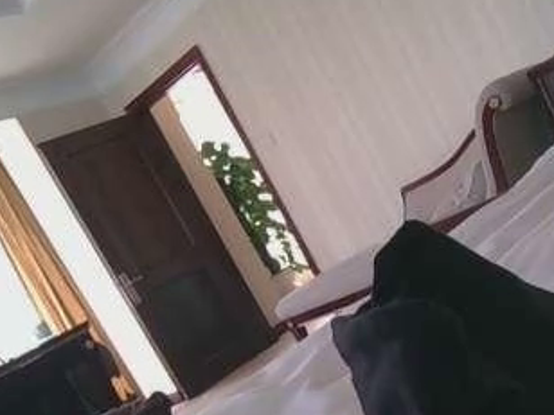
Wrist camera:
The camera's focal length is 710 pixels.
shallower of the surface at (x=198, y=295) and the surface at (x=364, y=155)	the surface at (x=364, y=155)
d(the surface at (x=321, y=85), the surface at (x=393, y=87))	0.49 metres
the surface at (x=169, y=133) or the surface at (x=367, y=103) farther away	the surface at (x=169, y=133)
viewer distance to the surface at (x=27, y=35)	4.52 metres
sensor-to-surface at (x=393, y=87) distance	4.05 metres
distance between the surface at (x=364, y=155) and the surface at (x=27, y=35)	2.08 metres
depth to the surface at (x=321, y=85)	4.34 metres
